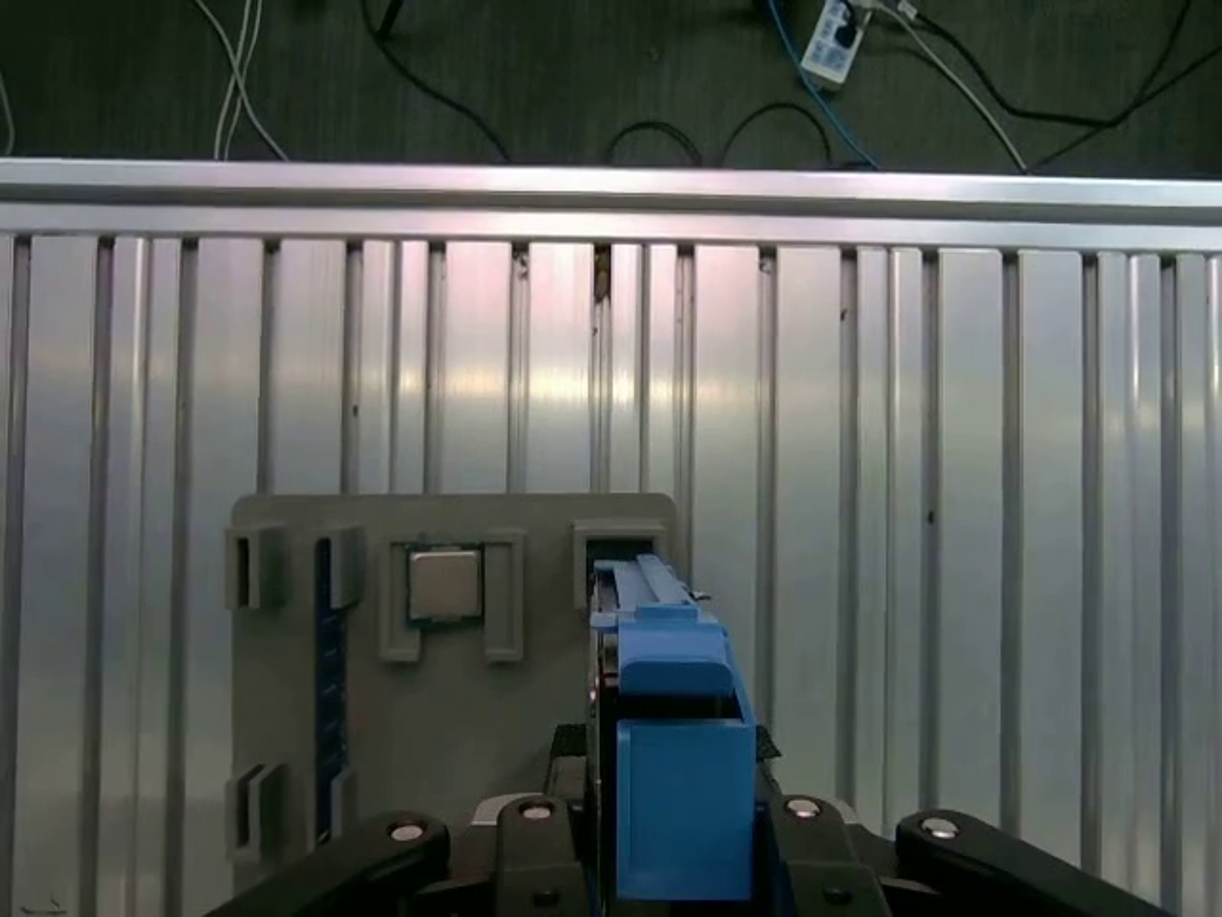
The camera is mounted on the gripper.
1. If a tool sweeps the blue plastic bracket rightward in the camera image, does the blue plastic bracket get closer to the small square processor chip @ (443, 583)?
no
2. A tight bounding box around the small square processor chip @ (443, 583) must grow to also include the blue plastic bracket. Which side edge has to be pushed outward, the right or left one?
right
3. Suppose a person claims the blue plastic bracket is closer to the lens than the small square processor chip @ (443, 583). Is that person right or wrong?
right
